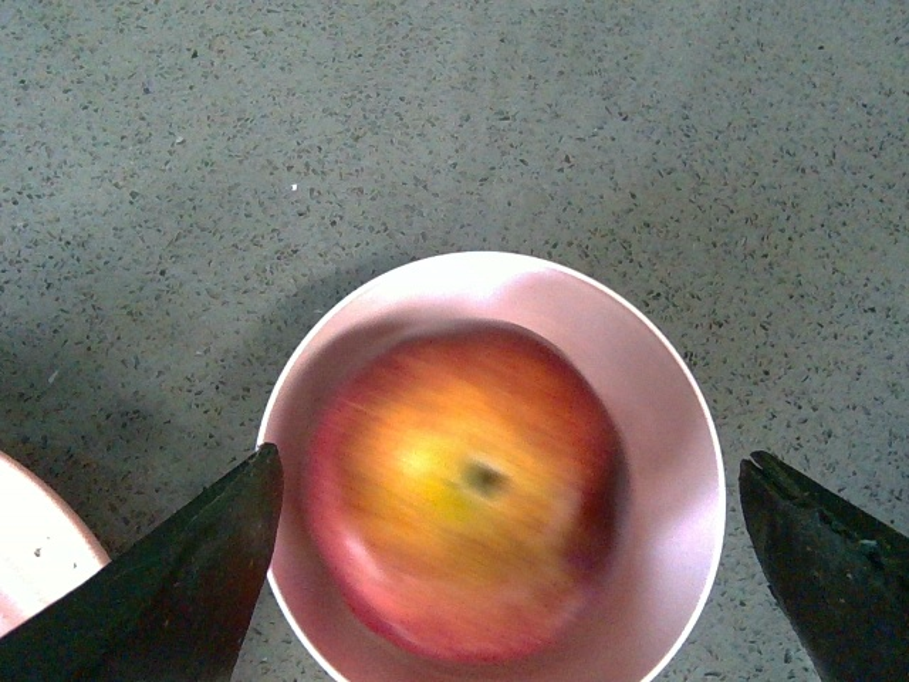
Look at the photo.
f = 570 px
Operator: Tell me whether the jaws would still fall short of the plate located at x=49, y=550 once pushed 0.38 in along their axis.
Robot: Yes
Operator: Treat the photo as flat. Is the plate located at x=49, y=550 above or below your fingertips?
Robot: Below
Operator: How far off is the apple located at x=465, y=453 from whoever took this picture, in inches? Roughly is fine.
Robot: 4 in
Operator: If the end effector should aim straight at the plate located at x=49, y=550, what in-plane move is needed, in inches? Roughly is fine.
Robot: Left 4 in, then down 2 in
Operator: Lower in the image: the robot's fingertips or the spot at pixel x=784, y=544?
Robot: The spot at pixel x=784, y=544
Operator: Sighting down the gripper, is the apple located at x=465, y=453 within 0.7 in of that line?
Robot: Yes
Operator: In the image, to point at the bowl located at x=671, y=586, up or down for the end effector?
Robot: Down
